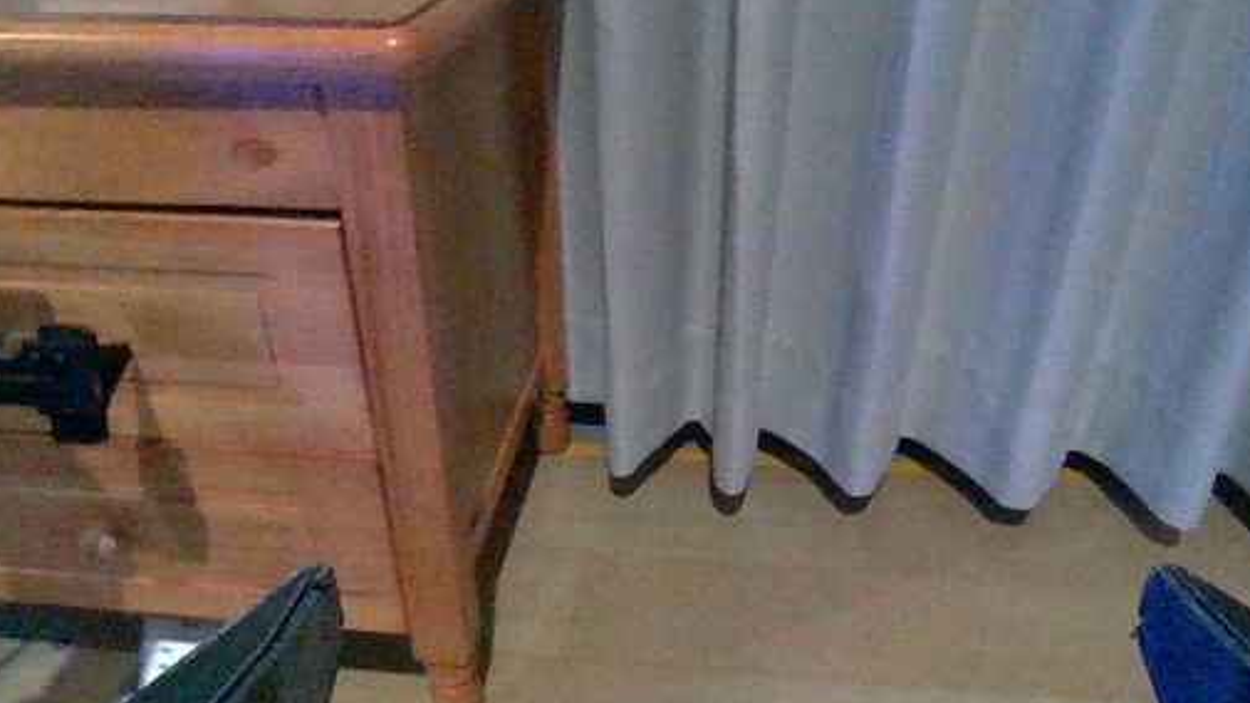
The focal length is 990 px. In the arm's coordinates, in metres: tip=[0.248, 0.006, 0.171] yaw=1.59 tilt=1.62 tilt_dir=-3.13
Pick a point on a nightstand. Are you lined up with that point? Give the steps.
Nightstand: pixel (360, 35)
Going straight down, the gripper lands: below the image
Error right in the image ≈ -0.137 m
Error up in the image ≈ 0.376 m
Image right, in the arm's axes = (cos(yaw), sin(yaw)) = (cos(1.59), sin(1.59)) = (-0.019, 1.000)
Image up, in the arm's axes = (-sin(yaw), cos(yaw)) = (-1.000, -0.019)
Move = error right × image right + error up × image up = -0.137 × (-0.019, 1.000) + 0.376 × (-1.000, -0.019) = (-0.373, -0.144) m
New position = tip + move = (0.248, 0.006) + (-0.373, -0.144) = (-0.125, -0.138) m
Length of the move = √((-0.373)² + (-0.144)²) = 0.400 m
Lined up (within 0.02 m)? 0.400 ≥ 0.02, so no
